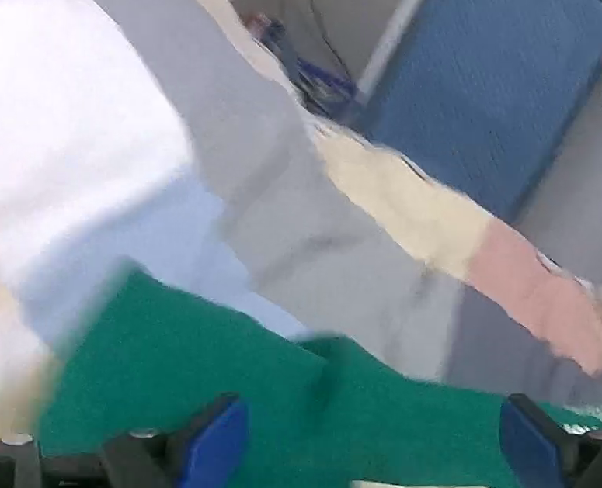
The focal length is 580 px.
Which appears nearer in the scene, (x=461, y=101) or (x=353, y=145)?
(x=353, y=145)

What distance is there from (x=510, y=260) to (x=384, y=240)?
0.167m

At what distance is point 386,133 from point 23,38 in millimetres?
977

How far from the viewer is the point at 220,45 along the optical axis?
1.584 feet

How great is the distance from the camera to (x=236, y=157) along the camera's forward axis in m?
0.417

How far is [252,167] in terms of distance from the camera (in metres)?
0.426

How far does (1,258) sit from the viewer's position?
0.901 ft

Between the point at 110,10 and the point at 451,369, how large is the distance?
356 mm

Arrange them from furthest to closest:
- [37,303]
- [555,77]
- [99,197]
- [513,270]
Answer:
[555,77] → [513,270] → [99,197] → [37,303]

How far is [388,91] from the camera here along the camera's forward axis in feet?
3.924

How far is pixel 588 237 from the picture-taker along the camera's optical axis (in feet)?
6.933

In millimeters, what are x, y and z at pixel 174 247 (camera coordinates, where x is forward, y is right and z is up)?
(351, -78, -1)

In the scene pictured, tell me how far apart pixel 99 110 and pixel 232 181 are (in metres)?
0.108

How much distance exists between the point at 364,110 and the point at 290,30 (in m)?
0.243

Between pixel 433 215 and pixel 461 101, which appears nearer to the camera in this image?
pixel 433 215

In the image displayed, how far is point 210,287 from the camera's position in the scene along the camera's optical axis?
0.352 m

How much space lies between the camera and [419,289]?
0.445 metres

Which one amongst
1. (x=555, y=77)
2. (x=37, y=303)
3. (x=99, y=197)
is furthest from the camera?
(x=555, y=77)

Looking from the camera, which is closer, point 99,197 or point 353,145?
point 99,197

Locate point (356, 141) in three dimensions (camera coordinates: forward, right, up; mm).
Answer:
(623, 59, 112)

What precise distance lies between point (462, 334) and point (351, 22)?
92.5 centimetres

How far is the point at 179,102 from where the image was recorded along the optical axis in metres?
0.397

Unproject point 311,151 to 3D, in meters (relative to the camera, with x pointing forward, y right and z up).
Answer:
(0.508, 0.009, 0.081)
